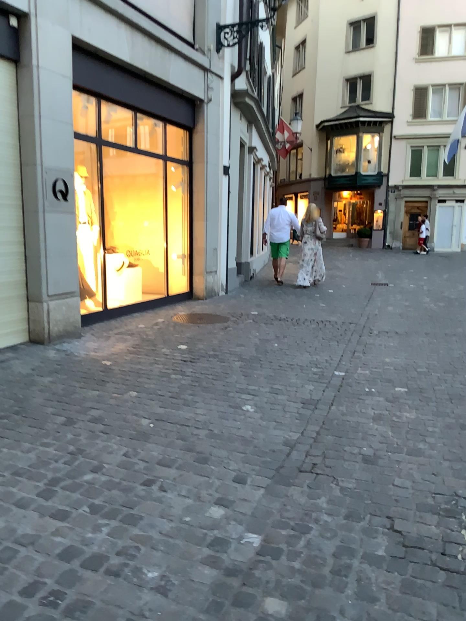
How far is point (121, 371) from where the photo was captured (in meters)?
4.45

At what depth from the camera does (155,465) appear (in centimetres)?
281

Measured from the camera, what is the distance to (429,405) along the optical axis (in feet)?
12.3

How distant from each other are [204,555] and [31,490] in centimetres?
97

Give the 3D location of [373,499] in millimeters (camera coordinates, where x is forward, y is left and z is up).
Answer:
(2479, -682, -944)

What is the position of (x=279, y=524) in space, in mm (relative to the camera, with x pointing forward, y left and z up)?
(2303, -211, -985)

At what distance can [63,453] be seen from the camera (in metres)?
2.91

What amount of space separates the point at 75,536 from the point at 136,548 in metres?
0.28

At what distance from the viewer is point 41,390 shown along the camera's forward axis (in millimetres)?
3904

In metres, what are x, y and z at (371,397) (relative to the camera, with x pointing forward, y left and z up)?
(3.93, -1.06, -0.72)

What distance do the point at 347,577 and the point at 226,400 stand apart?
201 cm

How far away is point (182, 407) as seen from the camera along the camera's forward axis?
370cm

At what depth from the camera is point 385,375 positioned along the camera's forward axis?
445cm

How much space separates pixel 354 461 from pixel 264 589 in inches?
45.2

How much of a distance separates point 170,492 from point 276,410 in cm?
133

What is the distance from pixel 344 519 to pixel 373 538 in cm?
17

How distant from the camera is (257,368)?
4.68m

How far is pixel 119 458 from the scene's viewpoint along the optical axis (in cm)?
288
